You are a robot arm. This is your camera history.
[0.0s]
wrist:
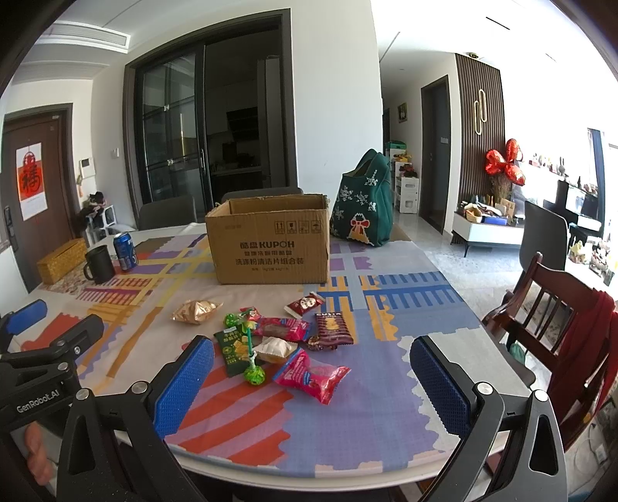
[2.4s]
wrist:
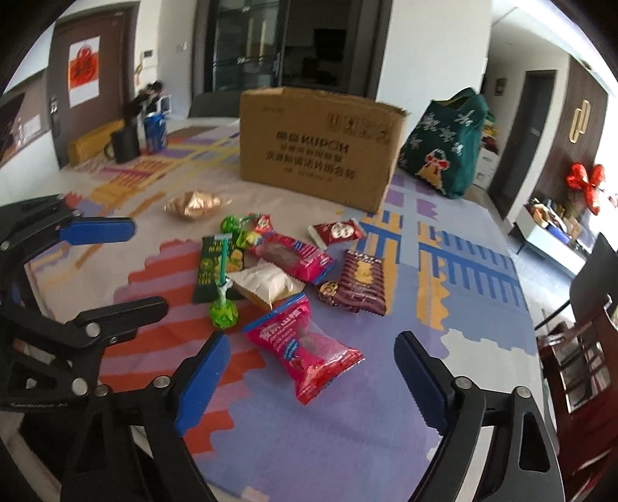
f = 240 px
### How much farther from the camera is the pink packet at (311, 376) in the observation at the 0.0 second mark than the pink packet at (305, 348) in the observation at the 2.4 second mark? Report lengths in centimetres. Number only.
9.1

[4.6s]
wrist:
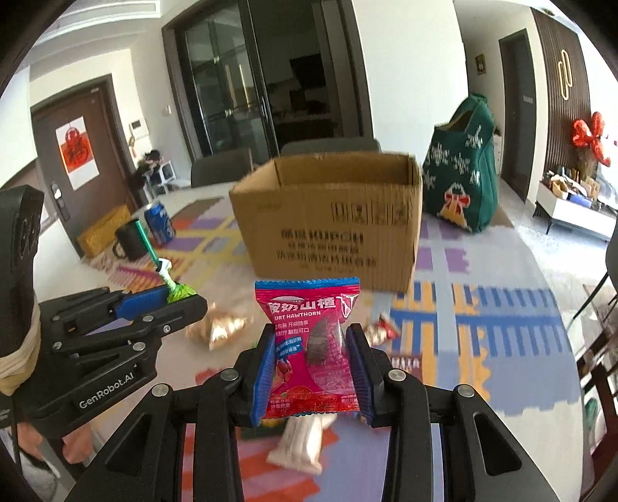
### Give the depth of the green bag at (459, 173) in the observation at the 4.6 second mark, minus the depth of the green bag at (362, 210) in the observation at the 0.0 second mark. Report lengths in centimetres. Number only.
-24.8

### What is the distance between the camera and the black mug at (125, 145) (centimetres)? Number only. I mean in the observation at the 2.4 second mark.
42.2

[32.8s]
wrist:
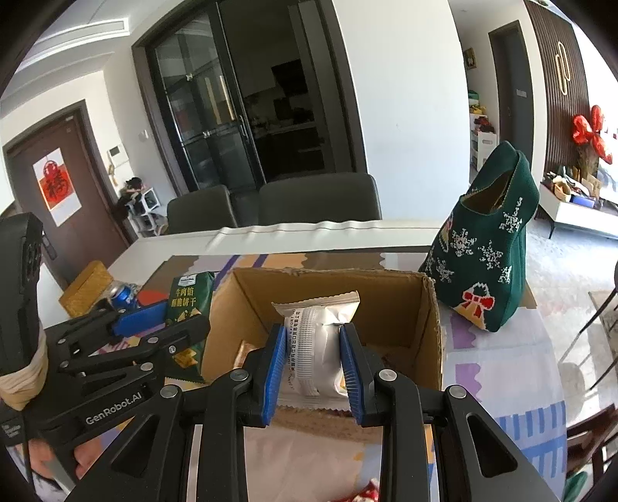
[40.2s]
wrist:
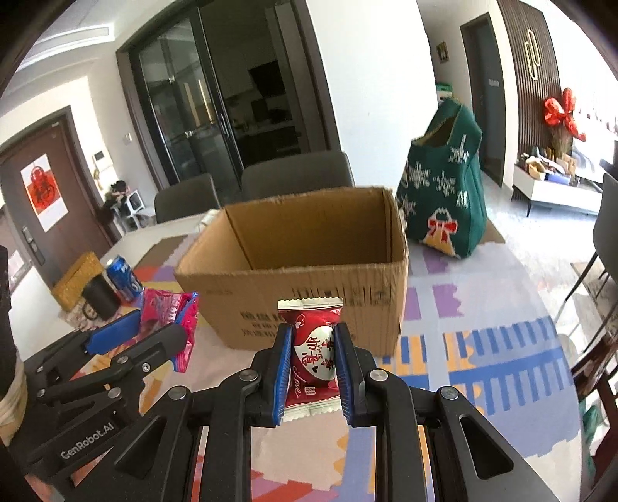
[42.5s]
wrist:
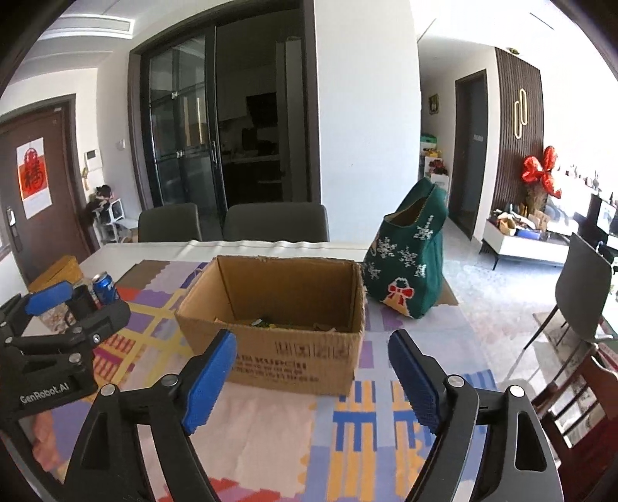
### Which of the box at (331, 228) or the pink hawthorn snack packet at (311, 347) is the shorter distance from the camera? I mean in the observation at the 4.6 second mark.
pink hawthorn snack packet

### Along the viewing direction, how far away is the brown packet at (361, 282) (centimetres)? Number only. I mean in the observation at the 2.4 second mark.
20.9

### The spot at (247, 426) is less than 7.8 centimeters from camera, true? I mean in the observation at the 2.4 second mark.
no

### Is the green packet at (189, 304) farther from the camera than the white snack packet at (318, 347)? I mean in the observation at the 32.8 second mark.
yes

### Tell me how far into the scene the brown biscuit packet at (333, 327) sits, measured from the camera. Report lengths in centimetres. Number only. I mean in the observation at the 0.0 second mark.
32.7

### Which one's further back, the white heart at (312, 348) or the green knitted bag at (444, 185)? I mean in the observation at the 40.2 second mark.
green knitted bag

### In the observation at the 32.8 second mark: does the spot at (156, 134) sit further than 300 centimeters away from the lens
no

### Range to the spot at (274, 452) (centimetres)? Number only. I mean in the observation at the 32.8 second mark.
23.1

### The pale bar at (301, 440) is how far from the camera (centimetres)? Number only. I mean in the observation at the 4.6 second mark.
15.4

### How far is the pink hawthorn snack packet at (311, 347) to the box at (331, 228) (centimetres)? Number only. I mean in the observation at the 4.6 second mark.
17.6

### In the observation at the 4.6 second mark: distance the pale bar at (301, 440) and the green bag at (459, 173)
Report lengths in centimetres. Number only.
44.0

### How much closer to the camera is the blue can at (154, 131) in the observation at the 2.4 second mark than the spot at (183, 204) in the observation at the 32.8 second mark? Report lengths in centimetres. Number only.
45.4

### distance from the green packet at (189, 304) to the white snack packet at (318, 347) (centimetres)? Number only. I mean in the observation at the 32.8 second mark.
10.8

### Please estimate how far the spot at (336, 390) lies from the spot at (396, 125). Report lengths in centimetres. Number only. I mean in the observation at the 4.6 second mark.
146.4

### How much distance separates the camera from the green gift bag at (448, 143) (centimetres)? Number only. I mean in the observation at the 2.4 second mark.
36.3

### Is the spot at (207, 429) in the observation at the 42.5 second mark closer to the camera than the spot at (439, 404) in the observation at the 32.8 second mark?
no

